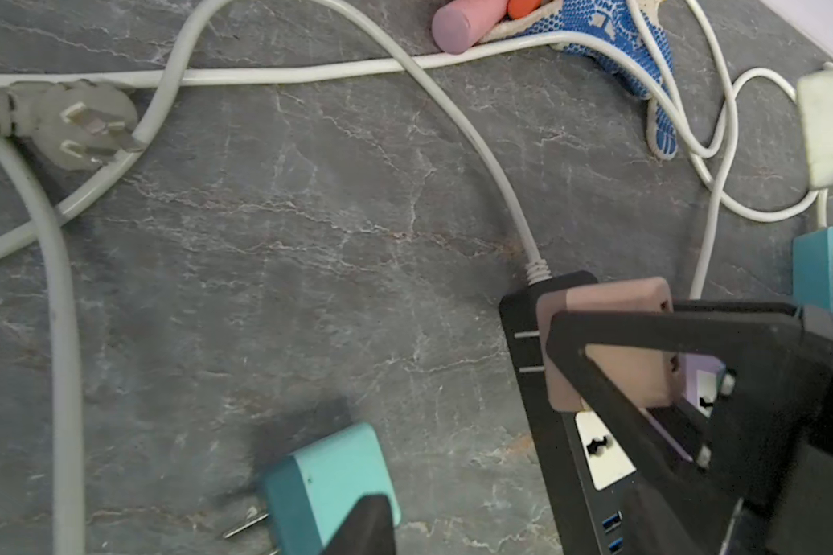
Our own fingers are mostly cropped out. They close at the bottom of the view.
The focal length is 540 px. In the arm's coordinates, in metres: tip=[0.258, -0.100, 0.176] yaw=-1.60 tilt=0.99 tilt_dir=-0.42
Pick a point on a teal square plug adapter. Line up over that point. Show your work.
Teal square plug adapter: at (326, 487)
Where the gripper would land: (307, 502)
Gap right in the picture ~ 0.007 m
Gap up in the picture ~ 0.005 m
Picture right, in the arm's axes = (cos(yaw), sin(yaw)) = (cos(-1.60), sin(-1.60)) = (-0.029, -1.000)
Picture up, in the arm's axes = (-sin(yaw), cos(yaw)) = (1.000, -0.029)
Move = gap right * picture right + gap up * picture up = 0.007 * (-0.029, -1.000) + 0.005 * (1.000, -0.029) = (0.005, -0.007) m
New position = tip + move = (0.258, -0.100) + (0.005, -0.007) = (0.263, -0.107) m
Length of the move = sqrt(0.005**2 + (-0.007)**2) = 0.009 m
Lined up to begin with (within 0.02 m)? 0.009 < 0.02, so yes
